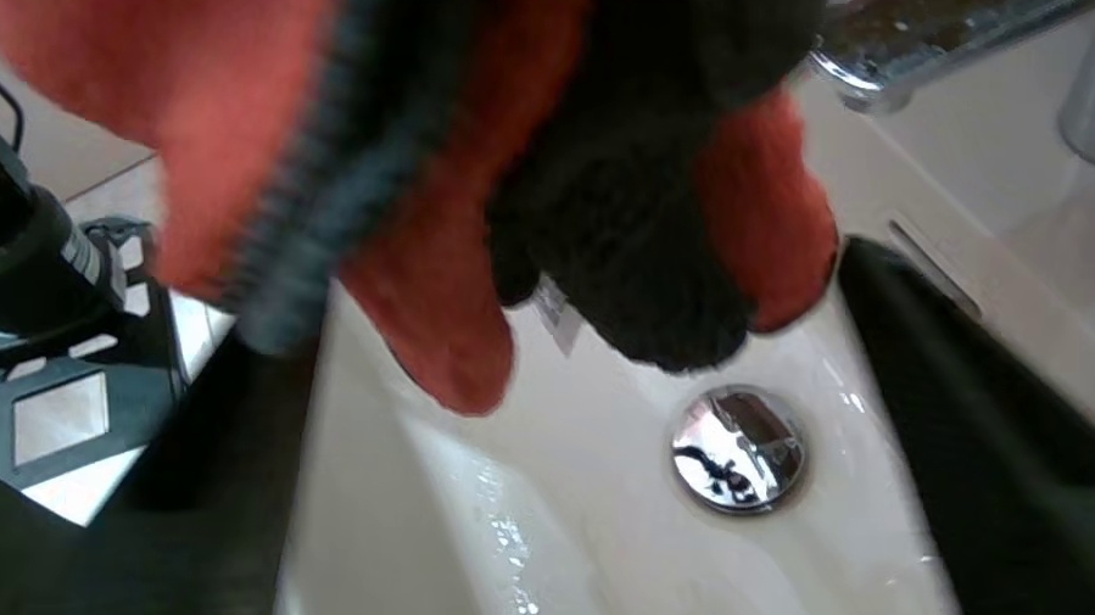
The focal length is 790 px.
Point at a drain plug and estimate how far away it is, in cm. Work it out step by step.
Location: (736, 436)
Edges: (696, 400), (783, 497)
Size in pixels = √((783 − 696)² + (497 − 400)²) = 130 px
Actual size ≈ 6.7 cm
Depth = focal length × actual size ÷ size in pixels = 790 × 6.7 ÷ 130 = 40.7 cm
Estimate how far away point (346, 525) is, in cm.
37.6
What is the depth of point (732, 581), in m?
0.387
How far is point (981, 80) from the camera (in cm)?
34.5
